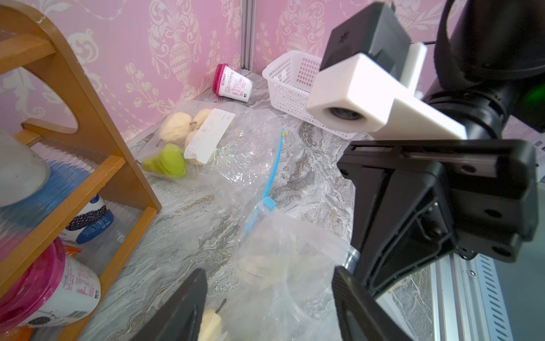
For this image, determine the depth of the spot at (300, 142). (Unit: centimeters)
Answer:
Approx. 55.9 centimeters
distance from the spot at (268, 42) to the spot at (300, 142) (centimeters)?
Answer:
Approx. 43.9 centimeters
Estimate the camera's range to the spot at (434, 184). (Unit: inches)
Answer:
Approx. 4.1 inches
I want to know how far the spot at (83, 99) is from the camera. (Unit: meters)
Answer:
Approx. 0.195 meters
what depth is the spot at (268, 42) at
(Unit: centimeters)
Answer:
Approx. 74.4 centimeters
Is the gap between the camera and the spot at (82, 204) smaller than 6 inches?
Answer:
No
